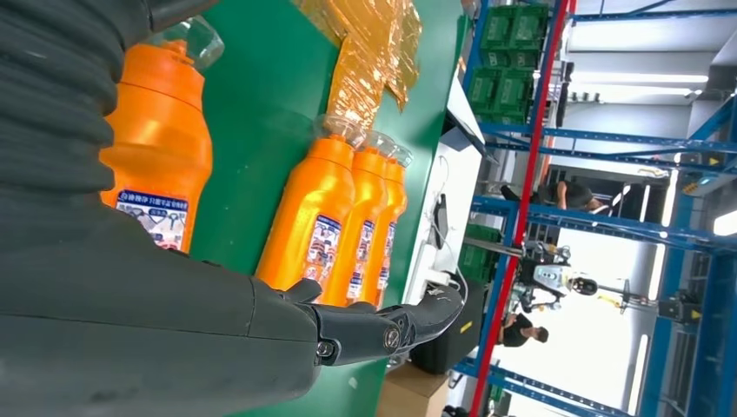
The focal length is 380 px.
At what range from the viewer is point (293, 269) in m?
0.391

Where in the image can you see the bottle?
(160, 148)

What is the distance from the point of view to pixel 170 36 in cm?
22.6

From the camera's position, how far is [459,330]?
97.6 cm
